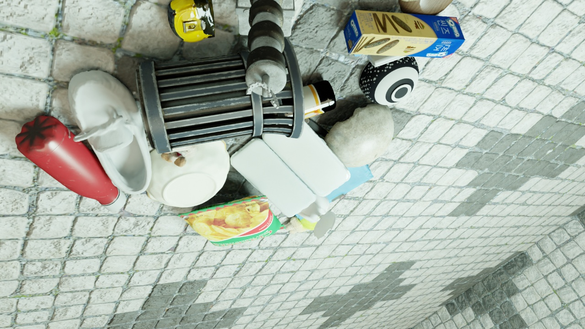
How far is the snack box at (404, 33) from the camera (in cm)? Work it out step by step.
Edges: (343, 30), (465, 39)
Actual size across the view ≈ 21.3 cm
Size in pixels = √((465 - 343)² + (39 - 30)²) = 122 px
Focal length ≈ 420 px
Distance from the camera = focal length × actual size / size in pixels = 420 × 21.3 / 122 = 73.3 cm
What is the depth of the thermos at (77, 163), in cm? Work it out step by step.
Edges: (23, 124), (124, 205)
Actual size across the view ≈ 22.7 cm
Size in pixels = √((124 - 23)² + (205 - 124)²) = 129 px
Distance from the camera = focal length × actual size / size in pixels = 420 × 22.7 / 129 = 73.9 cm
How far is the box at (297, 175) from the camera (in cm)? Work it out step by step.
Edges: (262, 133), (318, 199)
Actual size across the view ≈ 18.4 cm
Size in pixels = √((318 - 262)² + (199 - 133)²) = 87 px
Distance from the camera = focal length × actual size / size in pixels = 420 × 18.4 / 87 = 88.8 cm
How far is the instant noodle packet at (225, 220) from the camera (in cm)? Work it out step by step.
Edges: (180, 215), (283, 227)
Actual size across the view ≈ 24.7 cm
Size in pixels = √((283 - 180)² + (227 - 215)²) = 104 px
Distance from the camera = focal length × actual size / size in pixels = 420 × 24.7 / 104 = 99.8 cm
